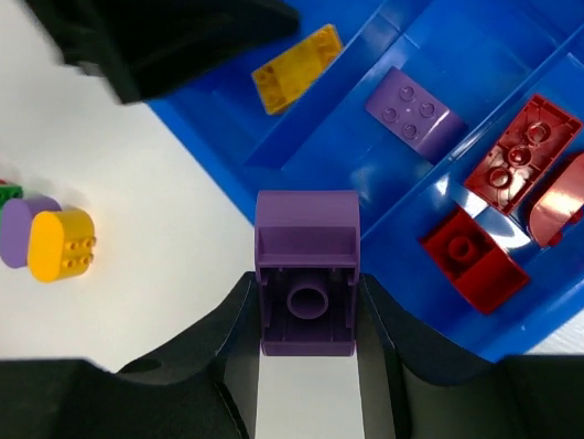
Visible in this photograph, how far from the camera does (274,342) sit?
14.5 cm

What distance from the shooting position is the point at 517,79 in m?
0.250

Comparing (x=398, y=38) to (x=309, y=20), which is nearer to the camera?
(x=398, y=38)

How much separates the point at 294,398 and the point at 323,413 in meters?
0.024

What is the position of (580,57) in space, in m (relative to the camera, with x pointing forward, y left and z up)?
(0.234, -0.163, 0.092)

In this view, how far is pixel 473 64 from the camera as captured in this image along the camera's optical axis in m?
0.259

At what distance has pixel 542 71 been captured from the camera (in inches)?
8.39

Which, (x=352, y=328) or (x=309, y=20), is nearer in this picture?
(x=352, y=328)

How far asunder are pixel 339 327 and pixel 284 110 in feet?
0.614

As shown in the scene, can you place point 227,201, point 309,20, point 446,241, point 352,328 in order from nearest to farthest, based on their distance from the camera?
1. point 352,328
2. point 446,241
3. point 309,20
4. point 227,201

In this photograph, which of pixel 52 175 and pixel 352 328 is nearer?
pixel 352 328

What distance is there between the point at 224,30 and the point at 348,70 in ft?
0.326

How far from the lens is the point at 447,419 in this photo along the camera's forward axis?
49 mm

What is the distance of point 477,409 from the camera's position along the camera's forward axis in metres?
0.044

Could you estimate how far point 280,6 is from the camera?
0.184m

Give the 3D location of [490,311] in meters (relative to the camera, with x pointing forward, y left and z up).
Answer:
(0.227, -0.107, -0.050)

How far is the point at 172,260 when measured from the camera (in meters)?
0.366

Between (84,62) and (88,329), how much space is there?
30.4 centimetres

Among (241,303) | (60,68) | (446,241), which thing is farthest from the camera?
(60,68)

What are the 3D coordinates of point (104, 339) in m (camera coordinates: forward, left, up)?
(0.404, 0.171, -0.109)

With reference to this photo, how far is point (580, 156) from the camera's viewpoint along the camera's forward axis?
0.215 meters

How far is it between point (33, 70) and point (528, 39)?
1.348ft

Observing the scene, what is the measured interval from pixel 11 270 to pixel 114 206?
0.151 metres
